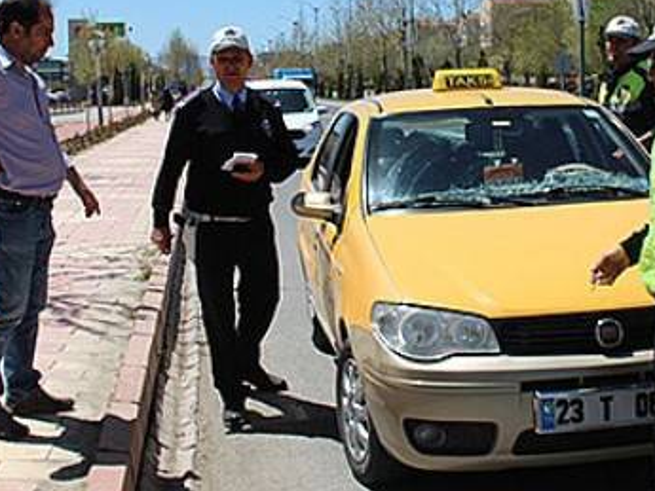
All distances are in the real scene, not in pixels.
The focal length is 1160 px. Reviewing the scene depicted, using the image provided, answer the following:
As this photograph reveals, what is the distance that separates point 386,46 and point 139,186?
49.5 metres

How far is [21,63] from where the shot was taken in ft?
16.8

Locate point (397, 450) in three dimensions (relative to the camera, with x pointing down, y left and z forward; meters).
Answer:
(0.77, -0.27, 4.40)

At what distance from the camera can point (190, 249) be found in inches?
237

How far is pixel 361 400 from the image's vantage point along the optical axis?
4.80 m

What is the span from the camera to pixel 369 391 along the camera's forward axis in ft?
14.8

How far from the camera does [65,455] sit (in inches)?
196

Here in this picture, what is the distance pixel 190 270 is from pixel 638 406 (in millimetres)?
8086

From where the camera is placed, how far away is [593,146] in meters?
5.67

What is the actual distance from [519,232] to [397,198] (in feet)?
2.33

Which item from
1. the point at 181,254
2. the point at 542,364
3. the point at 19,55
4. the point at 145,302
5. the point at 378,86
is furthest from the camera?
the point at 378,86

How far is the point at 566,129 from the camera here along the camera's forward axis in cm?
575

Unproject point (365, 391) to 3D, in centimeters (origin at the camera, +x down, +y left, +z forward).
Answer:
(57, -15, 455)

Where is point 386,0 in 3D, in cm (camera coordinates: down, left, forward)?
(-1370, -329, 6442)

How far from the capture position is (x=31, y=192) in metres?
5.14

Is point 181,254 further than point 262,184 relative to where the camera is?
Yes

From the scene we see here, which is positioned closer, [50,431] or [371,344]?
[371,344]

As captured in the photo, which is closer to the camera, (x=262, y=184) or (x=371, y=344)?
(x=371, y=344)

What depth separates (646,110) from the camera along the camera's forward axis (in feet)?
22.4

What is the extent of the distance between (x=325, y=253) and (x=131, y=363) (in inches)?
59.2

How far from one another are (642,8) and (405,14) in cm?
1142

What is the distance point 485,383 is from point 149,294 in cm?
503

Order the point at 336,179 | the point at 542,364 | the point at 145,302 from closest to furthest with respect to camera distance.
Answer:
1. the point at 542,364
2. the point at 336,179
3. the point at 145,302
